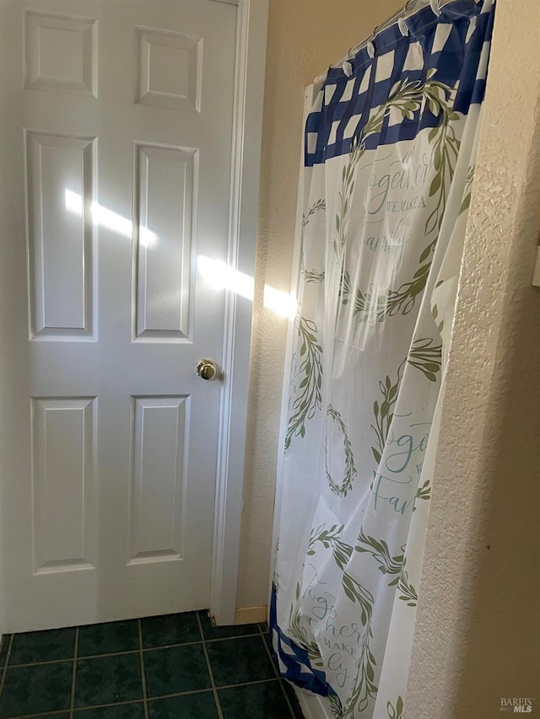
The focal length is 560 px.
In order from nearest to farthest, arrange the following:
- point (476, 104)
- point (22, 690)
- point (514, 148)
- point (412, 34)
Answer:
point (514, 148), point (476, 104), point (412, 34), point (22, 690)

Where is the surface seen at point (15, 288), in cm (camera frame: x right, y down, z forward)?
(-74, -21, 163)

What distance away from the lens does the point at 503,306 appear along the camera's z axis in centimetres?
65

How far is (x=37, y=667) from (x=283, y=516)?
0.87 meters

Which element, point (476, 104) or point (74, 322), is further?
point (74, 322)

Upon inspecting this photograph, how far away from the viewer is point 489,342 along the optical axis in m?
0.67

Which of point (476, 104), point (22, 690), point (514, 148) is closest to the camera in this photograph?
point (514, 148)

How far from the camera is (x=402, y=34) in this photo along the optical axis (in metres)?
1.13

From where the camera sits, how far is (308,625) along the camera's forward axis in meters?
1.50

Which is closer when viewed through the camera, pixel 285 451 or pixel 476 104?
pixel 476 104

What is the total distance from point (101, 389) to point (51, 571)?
63cm

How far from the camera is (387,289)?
3.74ft

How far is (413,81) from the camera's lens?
1081mm

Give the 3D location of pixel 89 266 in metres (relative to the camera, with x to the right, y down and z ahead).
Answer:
(-0.54, -0.28, 1.68)

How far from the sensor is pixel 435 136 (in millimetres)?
986

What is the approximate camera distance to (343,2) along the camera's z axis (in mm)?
1646

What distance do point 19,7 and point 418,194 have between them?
122cm

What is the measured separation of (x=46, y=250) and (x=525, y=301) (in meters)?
1.39

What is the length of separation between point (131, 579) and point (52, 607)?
0.85 ft

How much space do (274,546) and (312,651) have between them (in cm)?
42

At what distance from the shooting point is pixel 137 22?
1569 mm

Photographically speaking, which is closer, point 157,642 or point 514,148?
point 514,148

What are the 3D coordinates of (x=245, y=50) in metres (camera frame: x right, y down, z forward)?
(-0.07, -0.88, 1.61)
